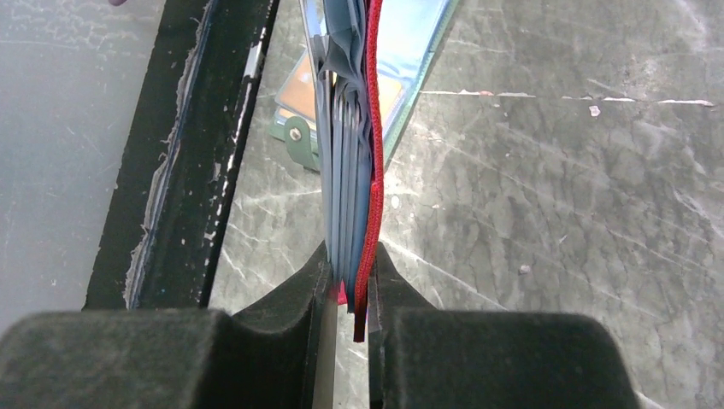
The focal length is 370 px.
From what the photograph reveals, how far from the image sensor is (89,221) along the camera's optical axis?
0.339m

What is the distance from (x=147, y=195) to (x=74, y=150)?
0.111m

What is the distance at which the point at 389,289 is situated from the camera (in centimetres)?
9.3

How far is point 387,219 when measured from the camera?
26.2cm

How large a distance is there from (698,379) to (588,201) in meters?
0.109

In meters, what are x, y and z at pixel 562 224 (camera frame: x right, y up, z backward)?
(0.125, -0.012, -0.229)

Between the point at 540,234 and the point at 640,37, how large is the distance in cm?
14.5

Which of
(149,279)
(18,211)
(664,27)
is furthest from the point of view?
(18,211)

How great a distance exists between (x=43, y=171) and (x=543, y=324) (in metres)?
0.478

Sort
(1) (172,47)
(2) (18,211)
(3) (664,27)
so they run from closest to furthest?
(3) (664,27) → (1) (172,47) → (2) (18,211)

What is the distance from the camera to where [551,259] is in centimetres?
22.7

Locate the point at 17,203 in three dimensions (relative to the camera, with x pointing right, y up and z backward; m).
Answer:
(-0.345, 0.001, -0.373)

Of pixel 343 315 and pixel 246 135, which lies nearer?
pixel 343 315

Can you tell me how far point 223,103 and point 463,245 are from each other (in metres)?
0.234

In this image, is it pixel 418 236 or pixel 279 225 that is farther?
pixel 279 225

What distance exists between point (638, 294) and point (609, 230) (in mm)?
39

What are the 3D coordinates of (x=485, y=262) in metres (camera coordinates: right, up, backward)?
(0.080, -0.037, -0.238)

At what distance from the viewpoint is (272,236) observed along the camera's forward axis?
11.28 inches

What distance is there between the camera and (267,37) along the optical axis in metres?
0.325

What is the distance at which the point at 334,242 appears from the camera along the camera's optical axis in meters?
0.122

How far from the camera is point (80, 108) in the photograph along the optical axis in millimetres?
372

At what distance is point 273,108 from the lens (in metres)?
0.308

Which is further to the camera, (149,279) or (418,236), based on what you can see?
(149,279)
